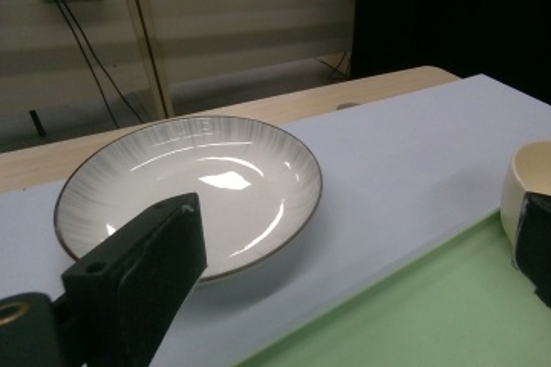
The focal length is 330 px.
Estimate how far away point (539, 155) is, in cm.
26.4
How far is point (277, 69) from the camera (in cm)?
204.7
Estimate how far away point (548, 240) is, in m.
0.078
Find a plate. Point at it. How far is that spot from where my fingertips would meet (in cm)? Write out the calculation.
Where the fingertips would meet: at (352, 205), depth ≈ 11.4 cm
Plate: at (228, 158), depth ≈ 30.1 cm
Forward = object depth - fingertip depth = 30.1 - 11.4 = 18.7 cm
Right of the fingertips ≈ -9.6 cm
Down from the fingertips ≈ -3.1 cm
Distance = √(forward² + right² + down²) = √(18.7² + (-9.6)² + (-3.1)²) = 21.2 cm
